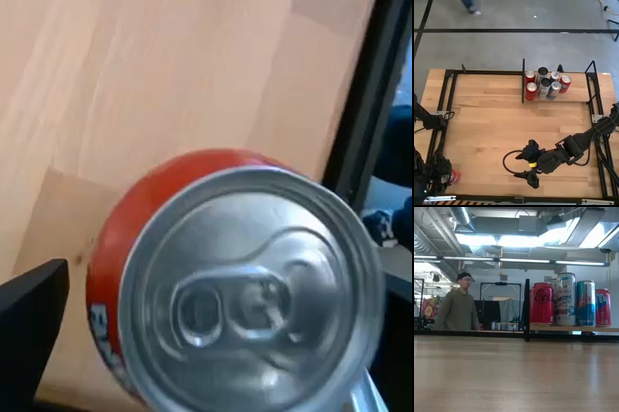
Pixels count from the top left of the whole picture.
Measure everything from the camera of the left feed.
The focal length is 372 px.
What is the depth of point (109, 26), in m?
0.19
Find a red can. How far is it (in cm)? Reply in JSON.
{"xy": [234, 309], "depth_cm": 7.7}
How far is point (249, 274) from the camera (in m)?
0.08
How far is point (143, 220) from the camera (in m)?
0.07
